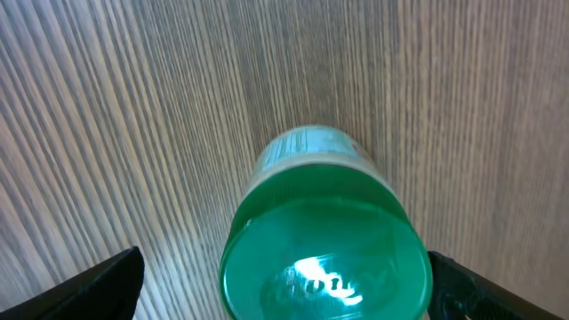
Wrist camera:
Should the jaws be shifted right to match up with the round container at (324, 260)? Yes.
